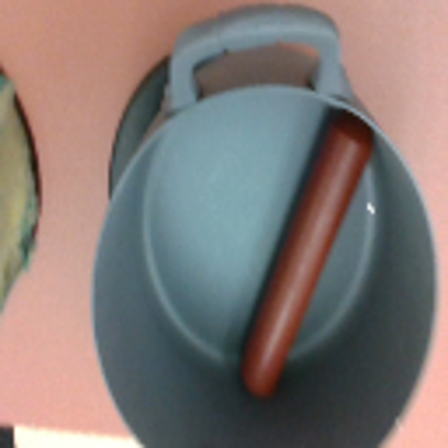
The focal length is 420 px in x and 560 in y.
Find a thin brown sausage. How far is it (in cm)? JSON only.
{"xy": [344, 152], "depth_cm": 17.0}
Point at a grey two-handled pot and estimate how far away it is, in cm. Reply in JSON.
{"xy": [215, 148], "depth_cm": 18.8}
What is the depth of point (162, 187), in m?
0.19
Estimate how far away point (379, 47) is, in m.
0.18
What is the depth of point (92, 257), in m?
0.22
